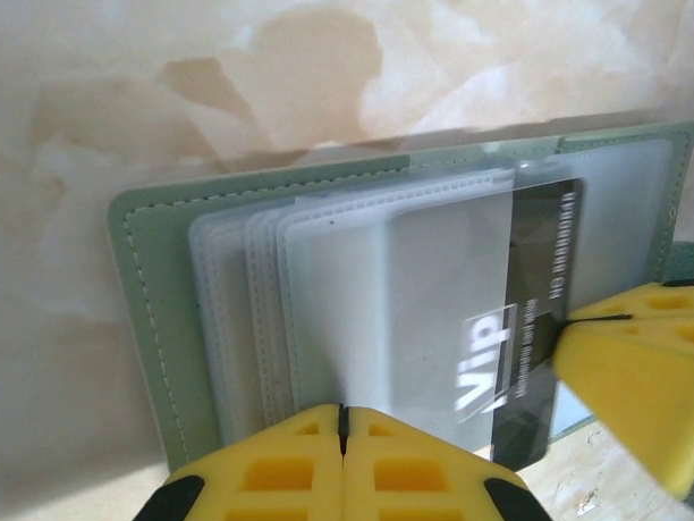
The real-world distance between the card holder at pixel [143, 297] and point [438, 78] is approximately 3 inches.
The real-world distance between point [408, 406] and point [277, 235] is approximately 2 inches.
The real-world distance between point [493, 276] and point [321, 98] is approximately 2 inches.
